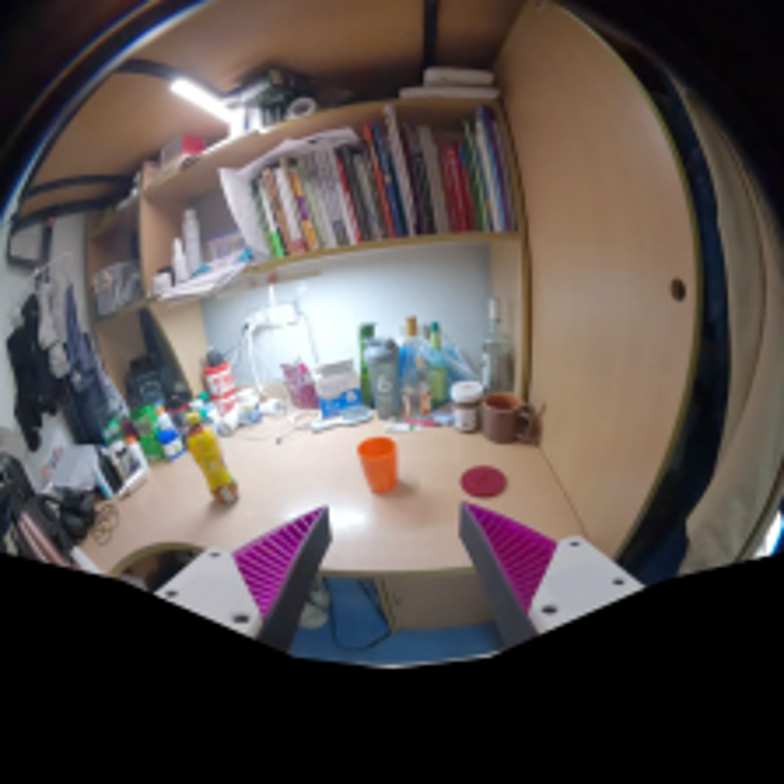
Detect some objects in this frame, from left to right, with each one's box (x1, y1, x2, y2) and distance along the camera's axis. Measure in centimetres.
- book: [273, 164, 308, 256]; 62.1 cm
- book: [280, 158, 322, 252]; 53.8 cm
- book: [312, 150, 350, 245]; 54.3 cm
- book: [336, 147, 371, 242]; 53.9 cm
- book: [354, 150, 385, 242]; 57.3 cm
- orange plastic cup: [357, 438, 399, 494]; 55.0 cm
- gray bottle: [364, 336, 402, 420]; 77.7 cm
- book: [385, 105, 416, 234]; 53.7 cm
- book: [416, 126, 452, 234]; 49.3 cm
- green glass bottle: [427, 322, 448, 410]; 83.0 cm
- white jar: [452, 382, 483, 434]; 72.6 cm
- dark red round coaster: [462, 466, 508, 497]; 58.3 cm
- brown mug: [483, 392, 536, 444]; 66.2 cm
- clear glass bottle: [483, 298, 514, 392]; 74.8 cm

